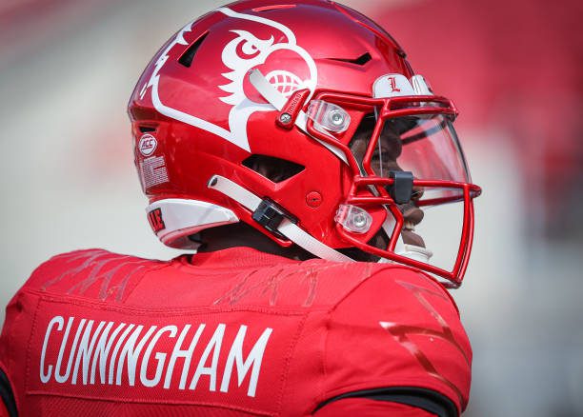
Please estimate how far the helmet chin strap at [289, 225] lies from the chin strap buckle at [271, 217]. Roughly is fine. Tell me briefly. About 18 mm apart.
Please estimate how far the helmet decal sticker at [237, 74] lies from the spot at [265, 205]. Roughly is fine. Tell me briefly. About 133 mm apart.
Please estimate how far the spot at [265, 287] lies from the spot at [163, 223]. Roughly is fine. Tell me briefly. About 213 mm apart.
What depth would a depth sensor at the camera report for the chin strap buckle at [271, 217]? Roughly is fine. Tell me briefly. 1092 mm from the camera.
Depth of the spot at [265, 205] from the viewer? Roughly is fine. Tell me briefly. 1096 mm from the camera.
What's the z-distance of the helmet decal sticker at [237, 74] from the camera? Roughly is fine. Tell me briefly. The camera is 1128 mm from the helmet decal sticker at [237, 74].
